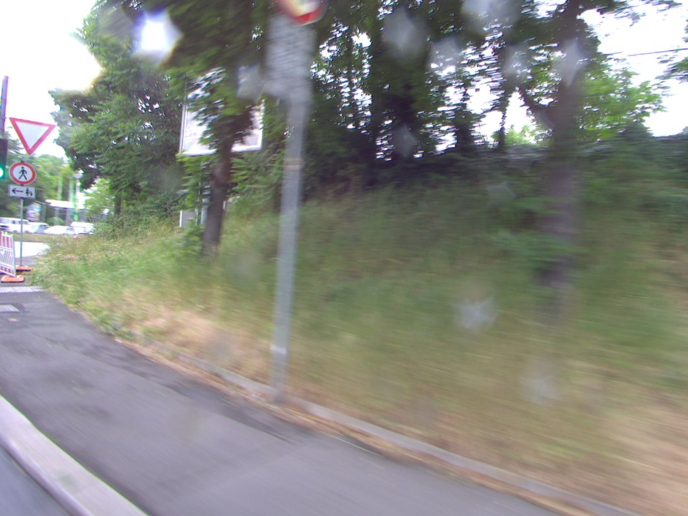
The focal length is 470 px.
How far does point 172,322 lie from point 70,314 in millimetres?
2756

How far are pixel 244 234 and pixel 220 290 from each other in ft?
13.7

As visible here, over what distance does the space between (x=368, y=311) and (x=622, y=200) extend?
16.4 ft

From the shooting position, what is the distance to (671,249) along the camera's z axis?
632 centimetres

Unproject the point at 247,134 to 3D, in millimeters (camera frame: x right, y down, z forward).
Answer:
(-1631, -2040, 8377)

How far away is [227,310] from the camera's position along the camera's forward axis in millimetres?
6348

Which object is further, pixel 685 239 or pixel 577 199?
pixel 685 239

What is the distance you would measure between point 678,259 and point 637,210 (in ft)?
2.77

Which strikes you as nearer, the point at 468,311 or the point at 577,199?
the point at 577,199

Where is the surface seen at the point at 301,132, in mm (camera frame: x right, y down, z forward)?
(-405, -1174, 4674)

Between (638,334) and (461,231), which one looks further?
(461,231)

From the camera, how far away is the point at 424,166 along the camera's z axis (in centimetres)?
1111

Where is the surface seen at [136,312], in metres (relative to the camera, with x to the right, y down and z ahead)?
(-3.14, 0.81, 7.49)

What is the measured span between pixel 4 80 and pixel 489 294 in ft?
35.5

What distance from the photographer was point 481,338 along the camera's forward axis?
4.42 meters

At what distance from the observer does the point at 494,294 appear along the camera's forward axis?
4804 mm

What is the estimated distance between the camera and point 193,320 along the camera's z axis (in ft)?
21.4

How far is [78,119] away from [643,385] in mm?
22907

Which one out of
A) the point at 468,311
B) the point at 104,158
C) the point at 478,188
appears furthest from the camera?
the point at 104,158

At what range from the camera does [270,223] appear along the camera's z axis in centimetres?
1084

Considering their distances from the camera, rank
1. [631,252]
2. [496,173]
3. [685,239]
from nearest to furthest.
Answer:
[631,252]
[685,239]
[496,173]

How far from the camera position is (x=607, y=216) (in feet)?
21.8

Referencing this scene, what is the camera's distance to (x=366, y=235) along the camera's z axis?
8.35m
